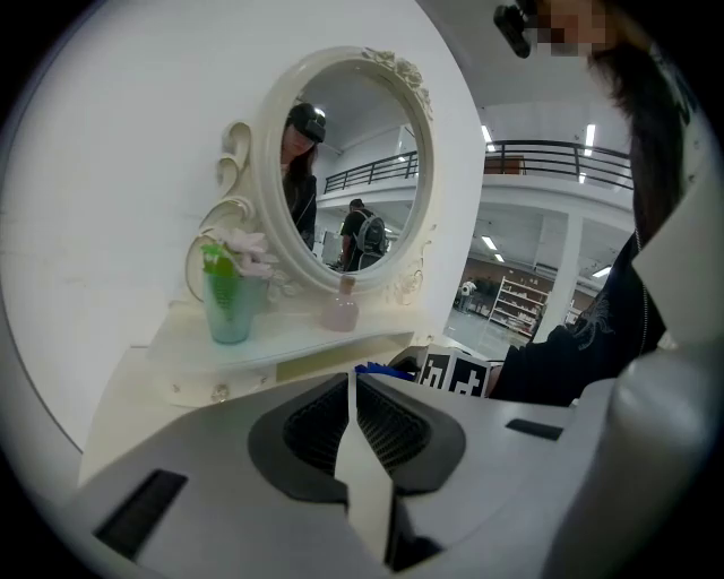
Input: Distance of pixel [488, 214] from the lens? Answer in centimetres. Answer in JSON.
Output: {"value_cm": 283.9}
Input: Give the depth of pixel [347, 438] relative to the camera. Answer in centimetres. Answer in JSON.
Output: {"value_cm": 19.8}
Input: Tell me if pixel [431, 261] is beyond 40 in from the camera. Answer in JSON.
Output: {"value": false}
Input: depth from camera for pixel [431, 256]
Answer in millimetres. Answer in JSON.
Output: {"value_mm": 612}
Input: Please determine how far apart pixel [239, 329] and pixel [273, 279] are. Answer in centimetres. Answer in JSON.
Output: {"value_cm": 12.0}
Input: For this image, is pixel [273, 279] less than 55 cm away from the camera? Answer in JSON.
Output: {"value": true}
